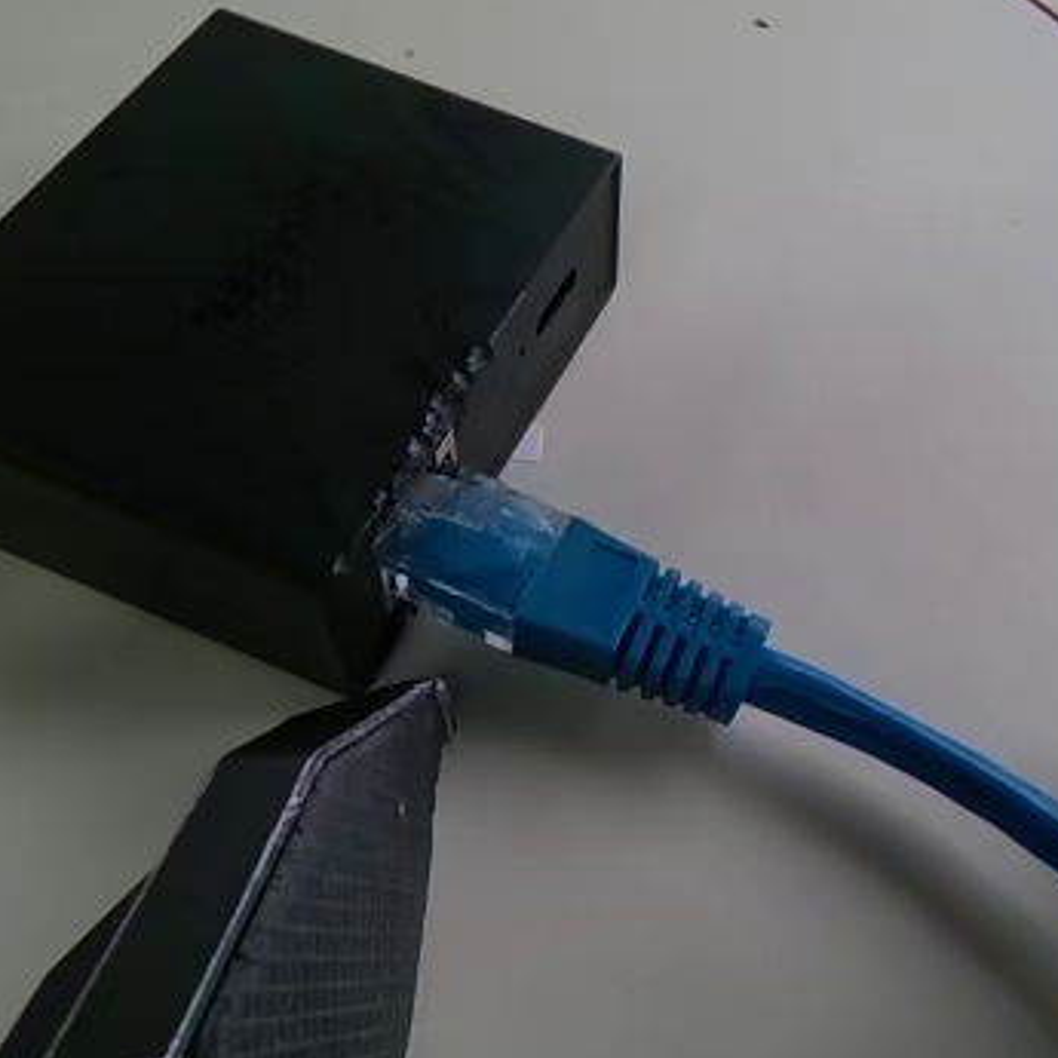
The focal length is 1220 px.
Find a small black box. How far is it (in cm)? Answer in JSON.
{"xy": [311, 274], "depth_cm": 10.4}
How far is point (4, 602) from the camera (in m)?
0.103
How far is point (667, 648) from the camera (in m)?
0.099
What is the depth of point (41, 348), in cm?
9.7
